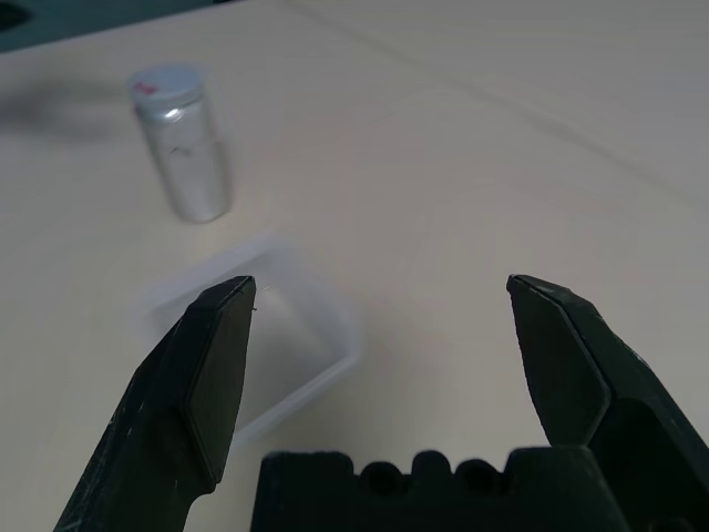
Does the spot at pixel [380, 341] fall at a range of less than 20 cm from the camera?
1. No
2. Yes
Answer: 1.
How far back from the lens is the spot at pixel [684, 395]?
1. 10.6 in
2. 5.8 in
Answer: 1.
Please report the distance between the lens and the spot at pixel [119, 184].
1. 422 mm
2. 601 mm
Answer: 1.
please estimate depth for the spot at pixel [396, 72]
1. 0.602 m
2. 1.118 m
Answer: 1.
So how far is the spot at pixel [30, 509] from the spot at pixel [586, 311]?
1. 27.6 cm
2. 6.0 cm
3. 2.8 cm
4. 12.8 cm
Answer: 1.
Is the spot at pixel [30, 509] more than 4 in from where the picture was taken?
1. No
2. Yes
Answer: 2.
